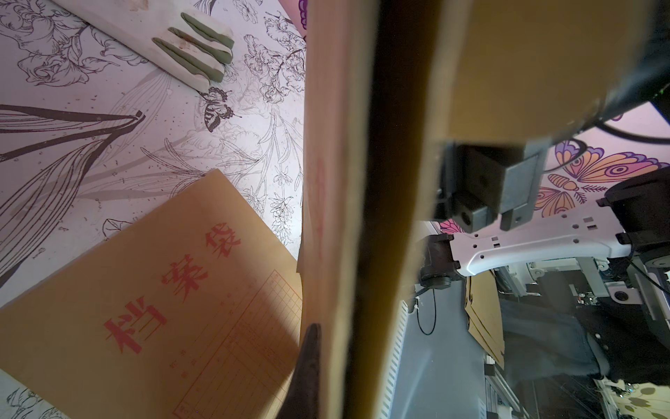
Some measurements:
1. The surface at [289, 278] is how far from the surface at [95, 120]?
Approx. 29.0 cm.
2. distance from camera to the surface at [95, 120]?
Approx. 25.6 cm.
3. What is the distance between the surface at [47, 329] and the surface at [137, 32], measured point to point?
Approx. 33.1 cm.
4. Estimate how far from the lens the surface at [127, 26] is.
Approx. 30.3 cm.
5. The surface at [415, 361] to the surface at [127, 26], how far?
Approx. 71.8 cm.
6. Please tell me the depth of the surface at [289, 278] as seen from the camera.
Approx. 35.5 cm.
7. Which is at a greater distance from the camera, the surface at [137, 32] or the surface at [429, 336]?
The surface at [429, 336].
